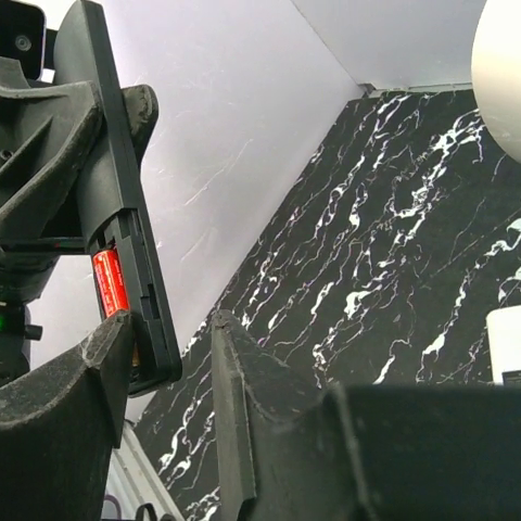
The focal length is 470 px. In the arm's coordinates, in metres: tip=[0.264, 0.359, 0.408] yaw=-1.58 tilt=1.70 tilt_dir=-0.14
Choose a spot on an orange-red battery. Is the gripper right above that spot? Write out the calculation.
Orange-red battery: pixel (107, 274)
Spot straight below the gripper: (169, 320)
Gap right in the image ≈ -0.009 m
Gap up in the image ≈ 0.015 m
Image right, in the arm's axes = (cos(yaw), sin(yaw)) = (cos(-1.58), sin(-1.58)) = (-0.009, -1.000)
Image up, in the arm's axes = (-sin(yaw), cos(yaw)) = (1.000, -0.009)
Move = gap right × image right + gap up × image up = -0.009 × (-0.009, -1.000) + 0.015 × (1.000, -0.009) = (0.015, 0.009) m
Target = tip + move = (0.264, 0.359) + (0.015, 0.009) = (0.279, 0.368) m
Length of the move = √(0.015² + 0.009²) = 0.017 m
Lined up (within 0.02 m)? 0.017 < 0.02, so yes
